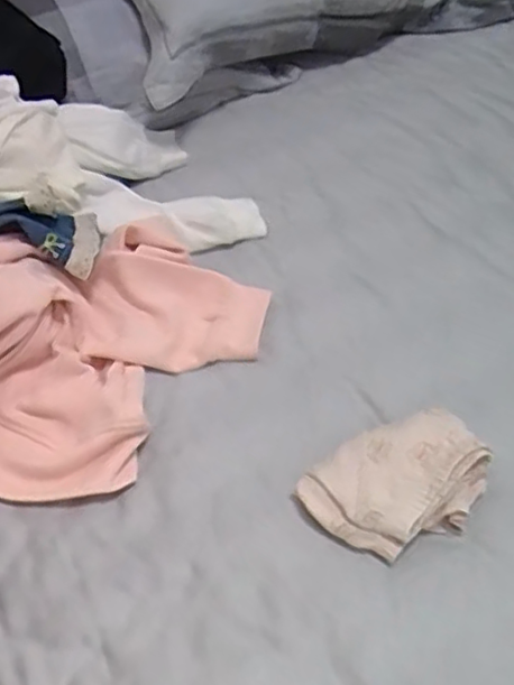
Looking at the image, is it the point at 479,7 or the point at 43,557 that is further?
the point at 479,7

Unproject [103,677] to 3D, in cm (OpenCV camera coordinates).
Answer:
(-10.8, 23.4, 52.7)

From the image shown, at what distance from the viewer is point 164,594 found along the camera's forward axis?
0.56m

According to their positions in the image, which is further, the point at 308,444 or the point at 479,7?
the point at 479,7

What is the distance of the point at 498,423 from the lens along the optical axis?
63.4 cm

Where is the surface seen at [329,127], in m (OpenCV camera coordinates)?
(0.097, -0.289, 0.966)

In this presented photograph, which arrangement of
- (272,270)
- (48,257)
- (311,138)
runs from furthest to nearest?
(311,138) > (272,270) > (48,257)

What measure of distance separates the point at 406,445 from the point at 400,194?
37.5cm

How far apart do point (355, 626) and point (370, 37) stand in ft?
2.69

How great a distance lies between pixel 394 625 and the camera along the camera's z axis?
20.86 inches

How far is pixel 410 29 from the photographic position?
112.0 cm

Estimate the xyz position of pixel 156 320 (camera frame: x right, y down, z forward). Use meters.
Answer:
(-0.100, -0.022, 0.720)

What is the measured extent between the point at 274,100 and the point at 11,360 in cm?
57.6

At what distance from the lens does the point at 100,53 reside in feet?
3.25

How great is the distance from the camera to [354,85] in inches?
39.98

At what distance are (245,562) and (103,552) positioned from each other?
0.11 metres

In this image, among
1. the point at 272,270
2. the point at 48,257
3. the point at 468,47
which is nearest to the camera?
the point at 48,257

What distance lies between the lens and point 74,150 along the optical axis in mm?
863

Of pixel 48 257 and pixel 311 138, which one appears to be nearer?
pixel 48 257

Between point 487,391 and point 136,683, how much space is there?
1.210 ft

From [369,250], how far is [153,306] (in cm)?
24.7

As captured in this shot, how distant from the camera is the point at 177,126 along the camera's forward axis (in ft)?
3.29

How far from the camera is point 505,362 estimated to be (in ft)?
2.21
